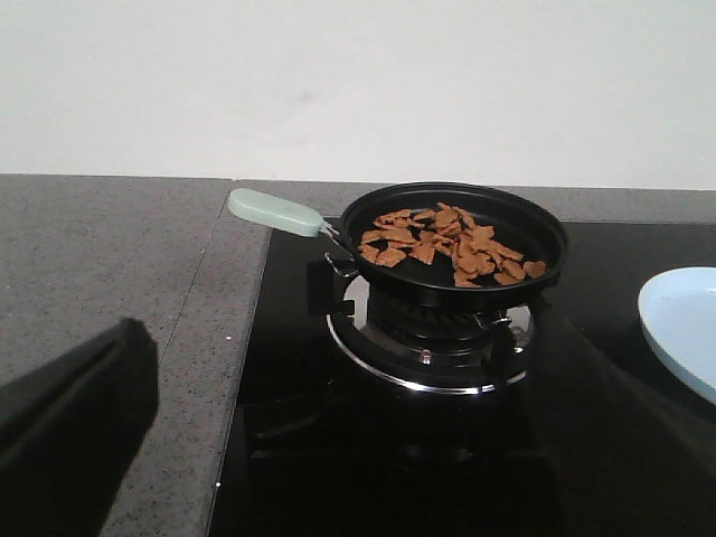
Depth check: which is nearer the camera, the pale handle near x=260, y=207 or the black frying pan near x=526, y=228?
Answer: The pale handle is nearer.
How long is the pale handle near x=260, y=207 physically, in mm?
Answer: My estimate is 69 millimetres.
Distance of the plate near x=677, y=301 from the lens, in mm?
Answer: Roughly 468 millimetres from the viewpoint.
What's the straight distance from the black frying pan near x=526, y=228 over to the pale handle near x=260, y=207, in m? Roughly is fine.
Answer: My estimate is 0.22 metres.
